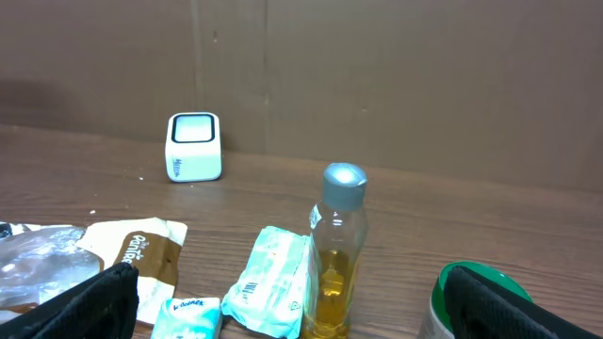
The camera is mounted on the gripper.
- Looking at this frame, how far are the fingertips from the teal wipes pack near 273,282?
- approx. 21.7 cm
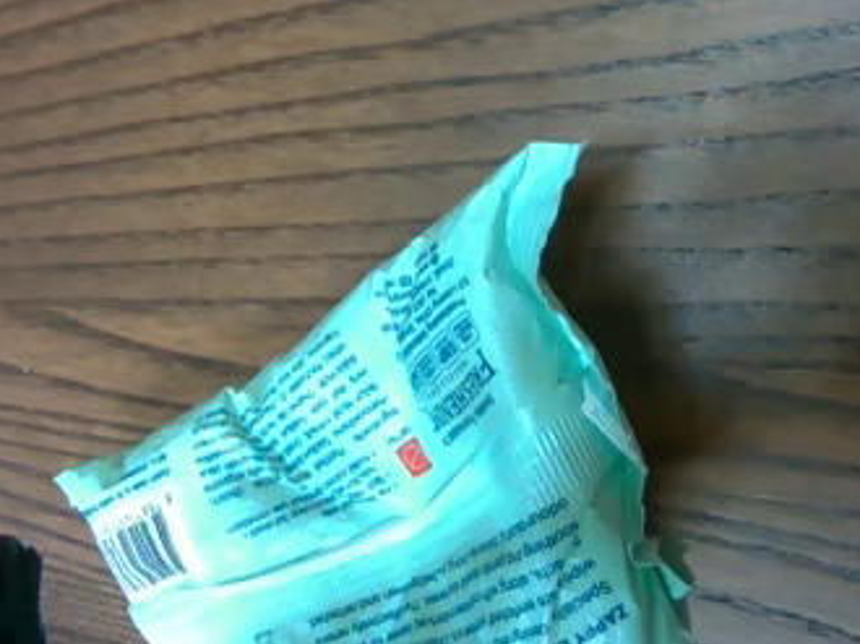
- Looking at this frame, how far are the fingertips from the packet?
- approx. 2.9 cm
